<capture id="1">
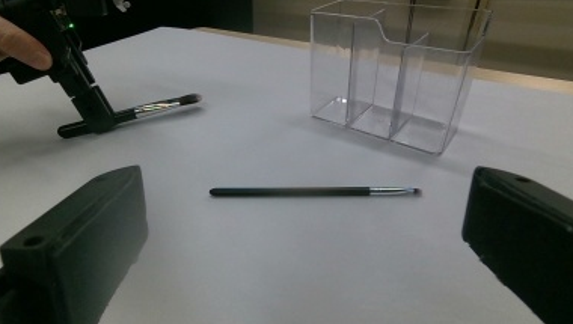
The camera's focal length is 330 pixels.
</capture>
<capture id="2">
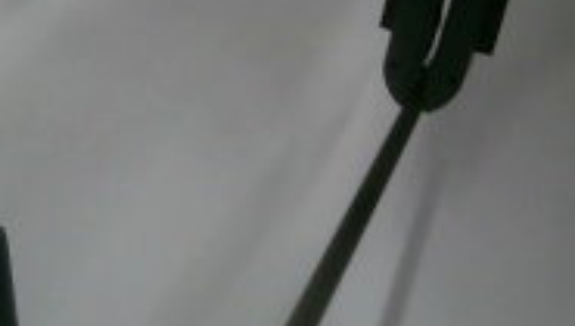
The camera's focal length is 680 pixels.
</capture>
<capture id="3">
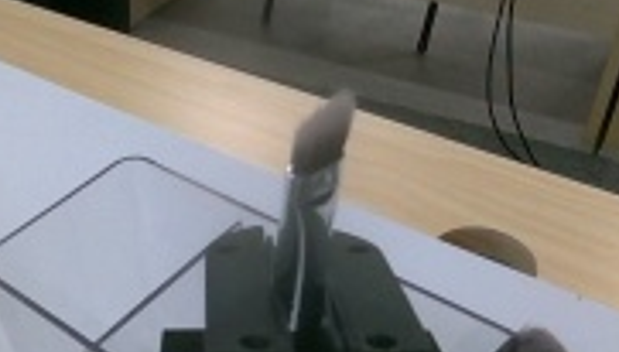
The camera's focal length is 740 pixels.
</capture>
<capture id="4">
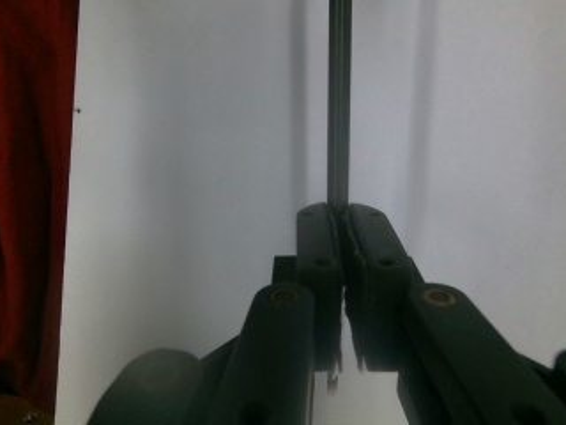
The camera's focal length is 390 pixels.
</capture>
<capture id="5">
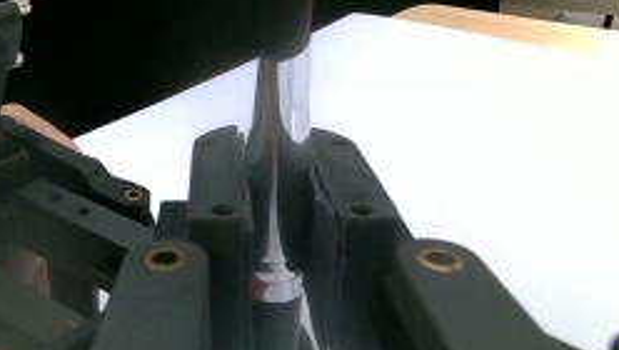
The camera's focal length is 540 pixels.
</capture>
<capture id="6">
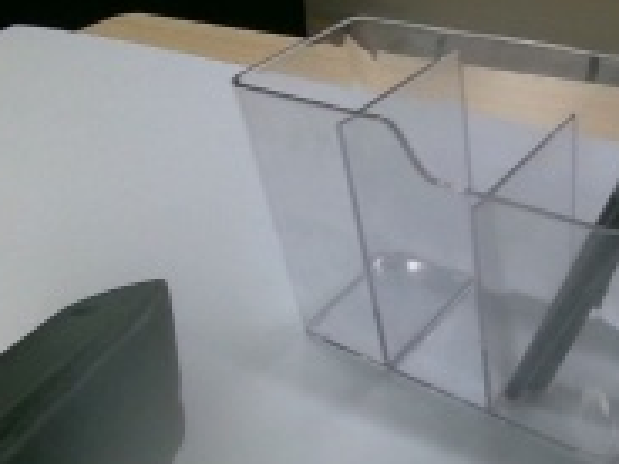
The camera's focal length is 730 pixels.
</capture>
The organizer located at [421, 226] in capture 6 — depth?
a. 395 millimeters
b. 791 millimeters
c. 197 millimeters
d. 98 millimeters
c
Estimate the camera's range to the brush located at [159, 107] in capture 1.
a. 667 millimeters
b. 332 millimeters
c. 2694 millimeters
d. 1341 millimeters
b
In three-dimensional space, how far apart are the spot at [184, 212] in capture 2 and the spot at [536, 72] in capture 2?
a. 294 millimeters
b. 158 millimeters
b
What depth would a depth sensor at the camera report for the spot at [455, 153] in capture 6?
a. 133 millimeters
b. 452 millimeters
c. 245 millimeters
c
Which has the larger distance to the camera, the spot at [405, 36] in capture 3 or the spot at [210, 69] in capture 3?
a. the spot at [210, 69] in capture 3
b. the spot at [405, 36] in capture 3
b
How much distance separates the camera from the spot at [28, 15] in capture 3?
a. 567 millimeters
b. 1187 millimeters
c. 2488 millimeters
a
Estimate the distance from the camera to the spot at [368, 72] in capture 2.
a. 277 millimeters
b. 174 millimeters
a
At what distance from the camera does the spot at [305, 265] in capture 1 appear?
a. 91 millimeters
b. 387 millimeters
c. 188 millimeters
c
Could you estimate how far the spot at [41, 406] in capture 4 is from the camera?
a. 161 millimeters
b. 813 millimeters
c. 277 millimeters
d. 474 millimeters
c
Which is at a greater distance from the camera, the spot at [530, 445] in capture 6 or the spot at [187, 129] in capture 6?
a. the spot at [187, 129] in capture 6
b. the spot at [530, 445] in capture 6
a
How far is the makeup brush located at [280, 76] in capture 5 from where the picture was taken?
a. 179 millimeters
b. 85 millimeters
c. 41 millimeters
b
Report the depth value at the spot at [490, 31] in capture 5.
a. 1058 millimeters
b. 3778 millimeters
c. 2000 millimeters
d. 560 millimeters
d
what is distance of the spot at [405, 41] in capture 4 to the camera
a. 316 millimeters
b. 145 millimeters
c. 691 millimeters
b
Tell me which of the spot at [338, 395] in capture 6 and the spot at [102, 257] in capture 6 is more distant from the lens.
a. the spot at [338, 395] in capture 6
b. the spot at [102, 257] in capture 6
b
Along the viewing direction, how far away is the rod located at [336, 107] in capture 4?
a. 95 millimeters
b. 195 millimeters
a
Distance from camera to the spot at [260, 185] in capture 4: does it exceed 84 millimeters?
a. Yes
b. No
a
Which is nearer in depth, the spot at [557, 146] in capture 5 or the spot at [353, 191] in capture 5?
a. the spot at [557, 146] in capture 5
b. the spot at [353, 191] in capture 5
b
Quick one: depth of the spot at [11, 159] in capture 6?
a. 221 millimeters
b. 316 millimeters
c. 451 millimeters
c
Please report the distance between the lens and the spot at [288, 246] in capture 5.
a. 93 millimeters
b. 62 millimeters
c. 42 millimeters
a
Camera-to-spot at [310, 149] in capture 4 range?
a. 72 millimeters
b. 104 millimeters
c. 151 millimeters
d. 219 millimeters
c
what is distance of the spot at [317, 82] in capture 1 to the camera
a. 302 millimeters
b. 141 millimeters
a
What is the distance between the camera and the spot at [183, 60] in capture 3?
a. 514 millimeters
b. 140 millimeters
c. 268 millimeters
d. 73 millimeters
a
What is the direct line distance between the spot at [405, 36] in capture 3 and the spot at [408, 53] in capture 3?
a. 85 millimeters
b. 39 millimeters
a
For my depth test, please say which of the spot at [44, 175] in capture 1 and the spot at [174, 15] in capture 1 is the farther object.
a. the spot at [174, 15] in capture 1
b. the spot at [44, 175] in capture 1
a
